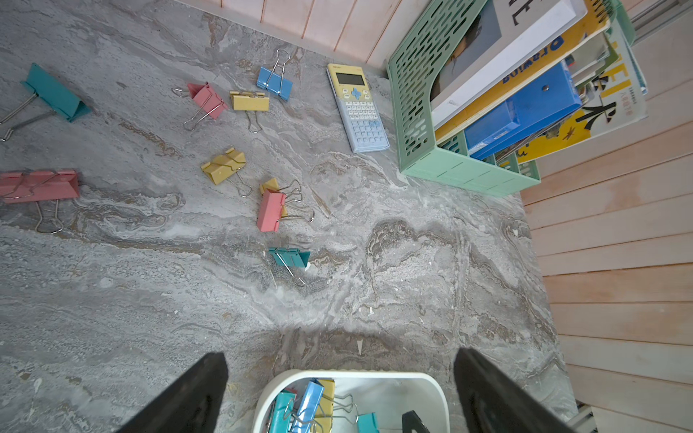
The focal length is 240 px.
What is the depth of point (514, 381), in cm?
47.1
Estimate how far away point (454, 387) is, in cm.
40.3
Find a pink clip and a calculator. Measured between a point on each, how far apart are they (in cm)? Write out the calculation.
Pink clip: at (273, 199), depth ≈ 30.9 cm
Calculator: at (364, 128), depth ≈ 43.3 cm
Offset across the image ≈ 18.2 cm
Depth offset = 43.3 - 30.9 = 12.4 cm
Distance = √(offset across the image² + depth offset²) = √(18.2² + 12.4²) = 22.0 cm
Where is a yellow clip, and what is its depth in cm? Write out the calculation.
Pixel: (227, 163)
Edge pixels: (208, 176), (241, 152)
Span in pixels = √((241 - 208)² + (176 - 152)²) = 41 px
Physical span ≈ 5.1 cm
Distance = focal length × physical span / span in pixels = 240 × 5.1 / 41 = 29.9 cm
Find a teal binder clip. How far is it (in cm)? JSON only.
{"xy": [56, 100], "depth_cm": 25.9}
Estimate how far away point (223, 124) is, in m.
0.34
